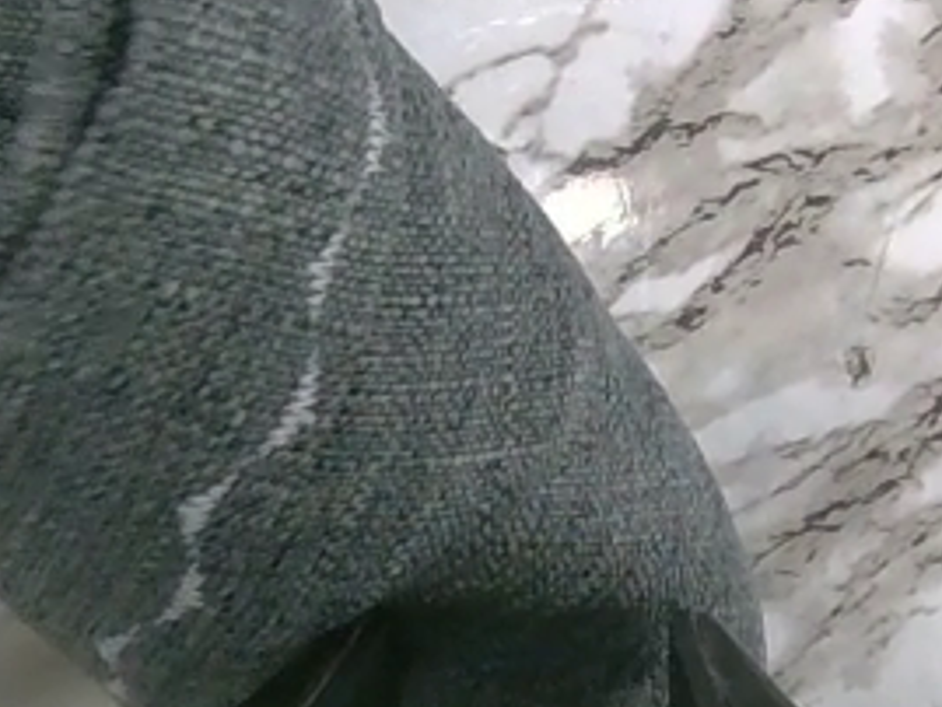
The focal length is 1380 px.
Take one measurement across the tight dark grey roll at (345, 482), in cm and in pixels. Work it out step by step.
Physical size ≈ 6.3 cm
Endpoints: (122, 698), (573, 263)
Size in the image = √((573 − 122)² + (698 − 263)²) = 627 px
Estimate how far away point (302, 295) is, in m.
0.12
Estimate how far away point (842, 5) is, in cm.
18.7
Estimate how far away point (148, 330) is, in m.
0.11
